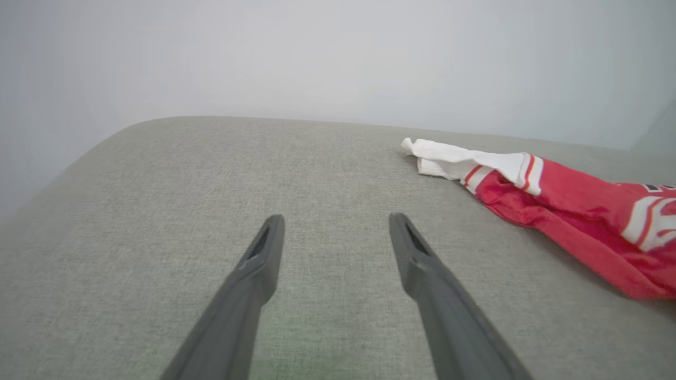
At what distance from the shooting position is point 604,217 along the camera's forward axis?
0.638ft

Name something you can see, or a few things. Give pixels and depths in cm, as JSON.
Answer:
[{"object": "pale wall", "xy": [318, 50], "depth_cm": 43.2}]

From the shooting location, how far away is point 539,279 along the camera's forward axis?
0.185 m

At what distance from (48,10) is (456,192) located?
636 mm

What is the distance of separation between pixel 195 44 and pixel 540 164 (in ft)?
1.646

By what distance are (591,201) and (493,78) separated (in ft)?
1.180

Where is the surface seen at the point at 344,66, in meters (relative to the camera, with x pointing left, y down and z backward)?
(-0.012, -0.214, -0.450)

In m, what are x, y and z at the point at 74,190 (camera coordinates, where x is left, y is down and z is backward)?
(0.249, 0.001, -0.240)

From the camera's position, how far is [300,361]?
143 mm

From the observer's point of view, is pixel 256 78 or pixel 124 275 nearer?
pixel 124 275

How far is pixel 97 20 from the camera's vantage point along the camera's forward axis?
1.262 feet

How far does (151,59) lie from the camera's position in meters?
0.428

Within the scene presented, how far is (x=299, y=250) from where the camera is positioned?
192 mm

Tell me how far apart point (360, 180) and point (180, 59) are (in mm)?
396

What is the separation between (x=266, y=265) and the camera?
81 mm

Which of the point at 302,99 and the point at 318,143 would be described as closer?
the point at 318,143

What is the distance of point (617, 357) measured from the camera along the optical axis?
5.90 inches

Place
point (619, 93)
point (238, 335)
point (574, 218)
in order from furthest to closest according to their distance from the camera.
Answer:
point (619, 93), point (574, 218), point (238, 335)
